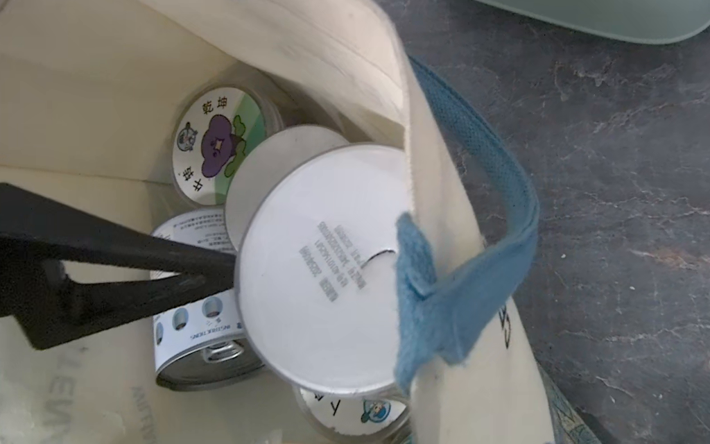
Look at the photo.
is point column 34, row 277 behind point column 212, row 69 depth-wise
No
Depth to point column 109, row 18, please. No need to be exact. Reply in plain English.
From the viewpoint of this photo, point column 109, row 18 is 27 centimeters away.
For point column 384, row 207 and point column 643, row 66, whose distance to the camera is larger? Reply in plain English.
Of point column 384, row 207 and point column 643, row 66, the more distant from the viewpoint is point column 643, row 66.
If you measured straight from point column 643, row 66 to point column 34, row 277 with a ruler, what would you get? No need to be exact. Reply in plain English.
The 3D distance between point column 643, row 66 and point column 34, row 277 comes to 34 centimeters.
